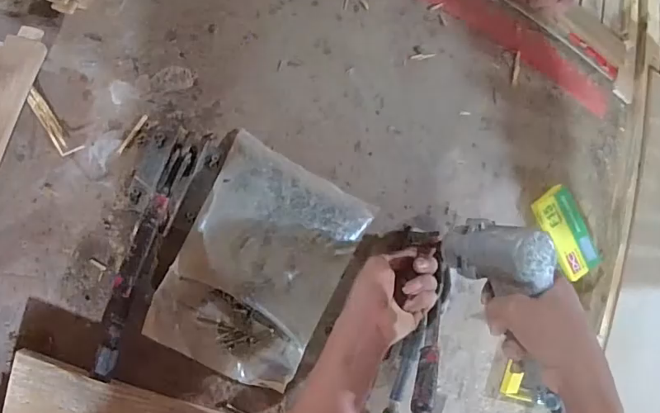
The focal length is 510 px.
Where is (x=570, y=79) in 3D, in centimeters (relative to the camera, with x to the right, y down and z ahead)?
(35.7, -20.4, 69.5)

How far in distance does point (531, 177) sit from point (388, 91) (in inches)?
8.87

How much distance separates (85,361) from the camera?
0.44 m

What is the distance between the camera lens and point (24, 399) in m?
0.38

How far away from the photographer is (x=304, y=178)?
53.2 cm

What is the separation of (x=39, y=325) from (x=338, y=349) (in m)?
0.30

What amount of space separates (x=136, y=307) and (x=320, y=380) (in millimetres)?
190

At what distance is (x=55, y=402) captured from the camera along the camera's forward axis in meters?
0.40

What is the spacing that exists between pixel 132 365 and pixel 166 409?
0.189 feet

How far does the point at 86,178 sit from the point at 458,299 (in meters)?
0.44

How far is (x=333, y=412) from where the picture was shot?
388mm

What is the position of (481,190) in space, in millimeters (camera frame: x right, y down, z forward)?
(187, -24, 618)

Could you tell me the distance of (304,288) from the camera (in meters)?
0.51

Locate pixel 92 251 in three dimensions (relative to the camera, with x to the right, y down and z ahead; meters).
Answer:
(-0.234, 0.037, 0.462)

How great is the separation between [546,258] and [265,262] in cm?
25.8

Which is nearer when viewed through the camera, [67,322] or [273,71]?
[67,322]

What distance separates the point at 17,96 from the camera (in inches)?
16.29

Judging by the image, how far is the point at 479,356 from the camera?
59.0 cm

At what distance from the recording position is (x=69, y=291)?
0.45 meters
